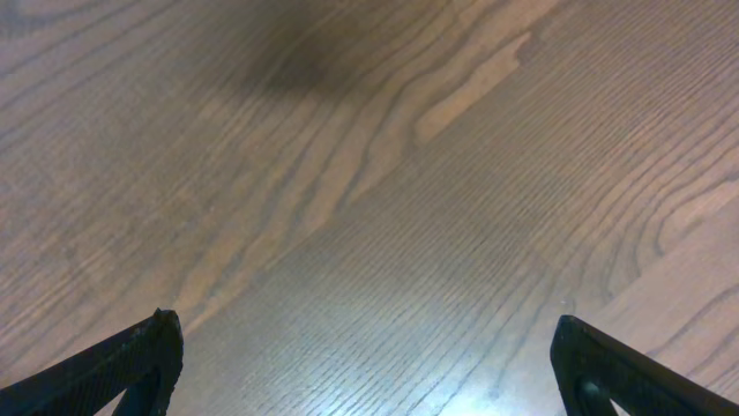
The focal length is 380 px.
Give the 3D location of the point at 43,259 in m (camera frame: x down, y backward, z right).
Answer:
(0.039, -0.274, -0.239)

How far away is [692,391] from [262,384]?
26.8cm

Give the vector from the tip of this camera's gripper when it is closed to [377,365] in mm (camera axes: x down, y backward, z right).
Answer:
(82, -180, 8)

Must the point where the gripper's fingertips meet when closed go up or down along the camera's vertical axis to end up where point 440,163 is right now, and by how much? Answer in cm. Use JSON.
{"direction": "up", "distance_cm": 6.7}

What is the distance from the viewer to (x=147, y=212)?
27.7 cm

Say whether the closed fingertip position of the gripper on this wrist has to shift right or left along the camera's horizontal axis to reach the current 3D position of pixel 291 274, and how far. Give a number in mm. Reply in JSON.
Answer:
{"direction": "left", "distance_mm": 55}

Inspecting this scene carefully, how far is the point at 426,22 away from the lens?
0.938ft

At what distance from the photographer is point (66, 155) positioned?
277 mm

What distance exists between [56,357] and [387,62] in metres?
0.327

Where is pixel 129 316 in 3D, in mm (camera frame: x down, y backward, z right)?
(81, -273, -174)

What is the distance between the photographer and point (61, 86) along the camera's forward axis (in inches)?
11.00

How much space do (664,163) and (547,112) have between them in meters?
0.098

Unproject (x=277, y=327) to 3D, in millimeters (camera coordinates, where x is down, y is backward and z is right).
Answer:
(89, -275, -65)

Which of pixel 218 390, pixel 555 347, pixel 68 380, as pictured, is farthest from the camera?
pixel 218 390

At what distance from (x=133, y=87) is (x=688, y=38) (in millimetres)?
428

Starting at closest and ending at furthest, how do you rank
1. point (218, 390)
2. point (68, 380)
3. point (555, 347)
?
1. point (68, 380)
2. point (555, 347)
3. point (218, 390)

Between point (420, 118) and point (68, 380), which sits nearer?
point (68, 380)

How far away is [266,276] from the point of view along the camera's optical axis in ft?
0.905

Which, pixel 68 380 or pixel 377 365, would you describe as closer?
pixel 68 380

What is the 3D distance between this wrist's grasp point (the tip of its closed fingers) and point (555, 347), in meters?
0.049

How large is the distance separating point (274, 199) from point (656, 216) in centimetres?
28.9

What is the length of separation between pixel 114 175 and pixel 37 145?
0.205ft

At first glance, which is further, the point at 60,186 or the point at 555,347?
the point at 60,186

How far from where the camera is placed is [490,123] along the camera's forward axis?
283 mm

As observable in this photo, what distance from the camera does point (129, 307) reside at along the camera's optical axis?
0.897ft

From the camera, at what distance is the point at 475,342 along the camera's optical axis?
276mm

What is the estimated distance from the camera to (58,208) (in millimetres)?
276
